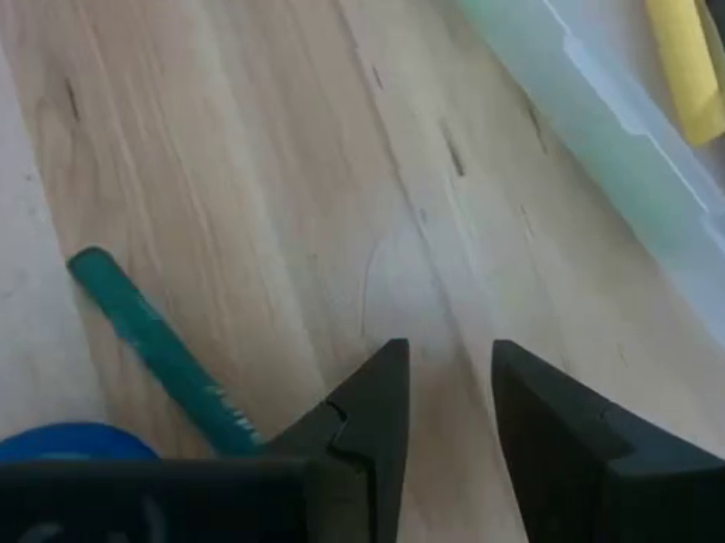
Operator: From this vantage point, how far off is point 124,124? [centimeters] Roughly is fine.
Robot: About 12 centimeters.
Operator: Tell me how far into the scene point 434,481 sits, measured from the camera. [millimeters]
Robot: 113 millimeters.
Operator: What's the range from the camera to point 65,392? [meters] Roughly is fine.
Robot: Roughly 0.10 meters from the viewpoint.
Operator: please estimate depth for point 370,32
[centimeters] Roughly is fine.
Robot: 13 centimeters from the camera.
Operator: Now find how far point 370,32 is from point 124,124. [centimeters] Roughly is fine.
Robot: About 6 centimeters.
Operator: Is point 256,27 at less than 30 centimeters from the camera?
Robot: yep
